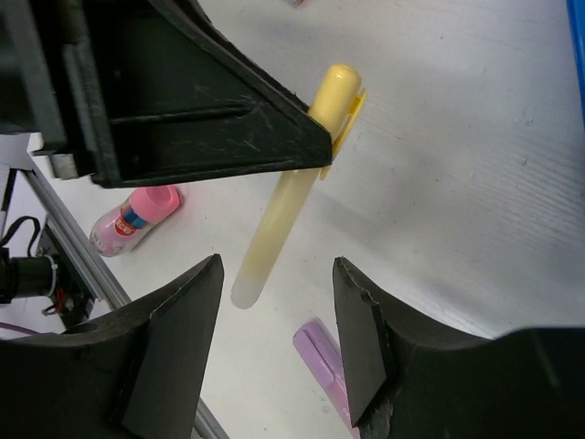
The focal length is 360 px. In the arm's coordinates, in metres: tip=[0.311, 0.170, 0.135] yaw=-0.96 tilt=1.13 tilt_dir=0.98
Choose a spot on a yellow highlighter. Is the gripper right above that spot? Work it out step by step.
Yellow highlighter: at (338, 101)
Where the gripper would land: (388, 266)
Gap right in the picture ~ 0.032 m (measured in the arm's xy plane; from this camera angle, the point appears left of the landing spot)
Gap up in the picture ~ 0.061 m
Picture right, in the arm's axes = (cos(yaw), sin(yaw)) = (cos(-0.96), sin(-0.96)) = (0.574, -0.819)
Picture up, in the arm's axes = (-sin(yaw), cos(yaw)) = (0.819, 0.574)
Move = gap right * picture right + gap up * picture up = 0.032 * (0.574, -0.819) + 0.061 * (0.819, 0.574) = (0.068, 0.009) m
Target = tip + move = (0.311, 0.170) + (0.068, 0.009) = (0.379, 0.179) m
Length of the move = sqrt(0.068**2 + 0.009**2) = 0.069 m
Lined up (within 0.02 m)? 0.069 >= 0.02, so no
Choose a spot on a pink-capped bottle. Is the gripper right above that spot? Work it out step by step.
Pink-capped bottle: at (119, 230)
Where the gripper would land: (388, 266)
Gap right in the picture ~ -0.290 m
Gap up in the picture ~ 0.036 m
Picture right, in the arm's axes = (cos(yaw), sin(yaw)) = (cos(-0.96), sin(-0.96)) = (0.574, -0.819)
Picture up, in the arm's axes = (-sin(yaw), cos(yaw)) = (0.819, 0.574)
Move = gap right * picture right + gap up * picture up = -0.290 * (0.574, -0.819) + 0.036 * (0.819, 0.574) = (-0.137, 0.258) m
Target = tip + move = (0.311, 0.170) + (-0.137, 0.258) = (0.174, 0.428) m
Length of the move = sqrt((-0.137)**2 + 0.258**2) = 0.292 m
Lined up (within 0.02 m)? 0.292 >= 0.02, so no
